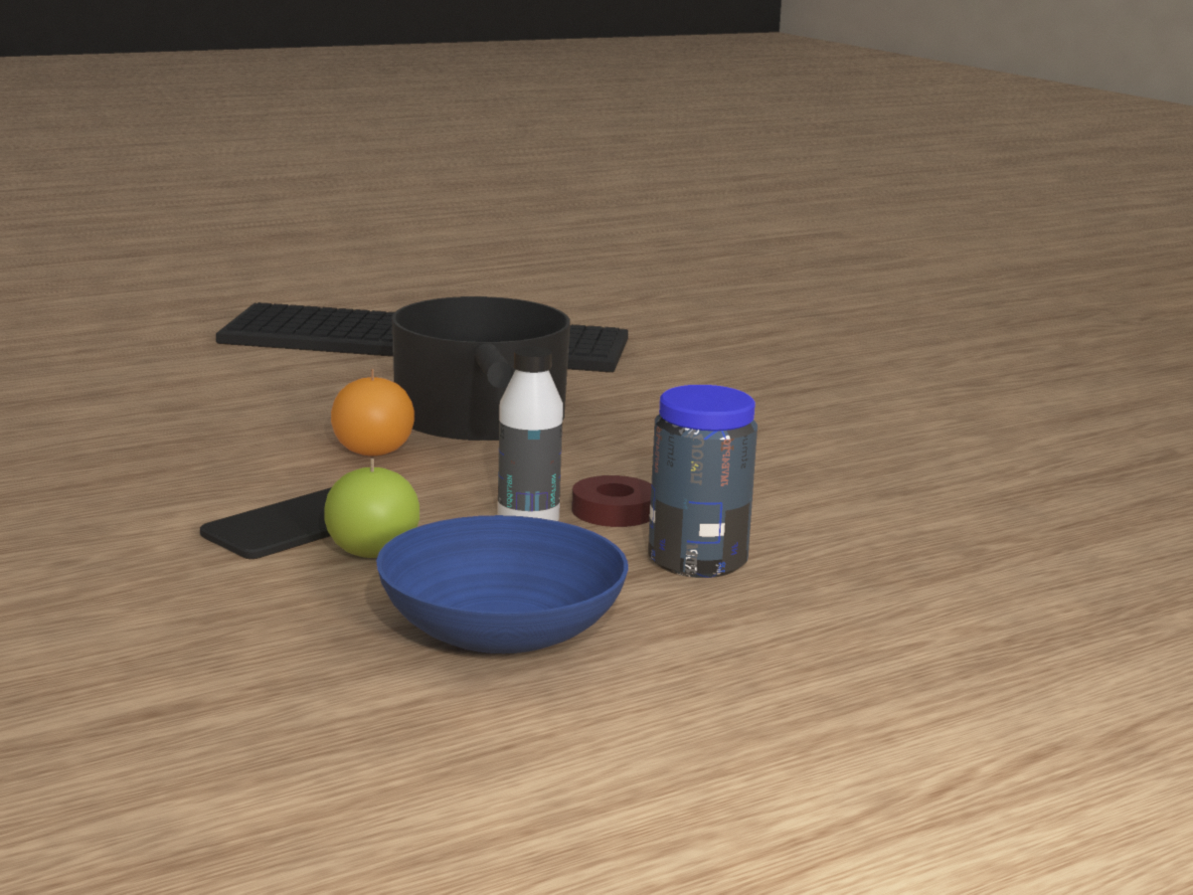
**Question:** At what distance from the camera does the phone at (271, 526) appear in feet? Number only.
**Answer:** 4.6

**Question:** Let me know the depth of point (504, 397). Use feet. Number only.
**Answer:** 4.7

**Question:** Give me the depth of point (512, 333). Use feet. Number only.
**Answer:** 5.8

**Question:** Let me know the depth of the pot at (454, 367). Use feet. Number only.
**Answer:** 5.3

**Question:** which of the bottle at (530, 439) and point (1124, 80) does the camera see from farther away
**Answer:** point (1124, 80)

